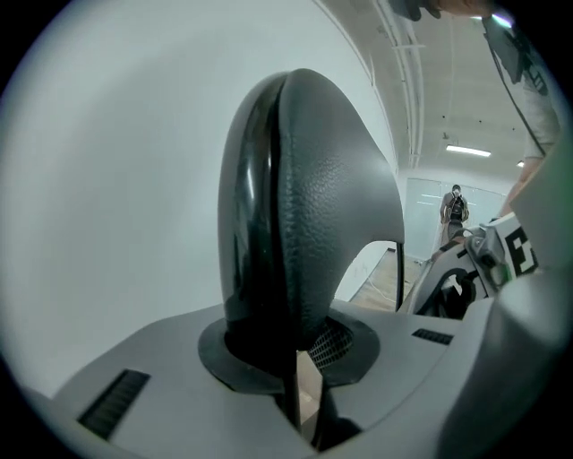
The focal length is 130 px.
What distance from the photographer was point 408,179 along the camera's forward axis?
112.67 inches

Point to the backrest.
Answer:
[313, 224]

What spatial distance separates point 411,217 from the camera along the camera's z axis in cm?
289.3
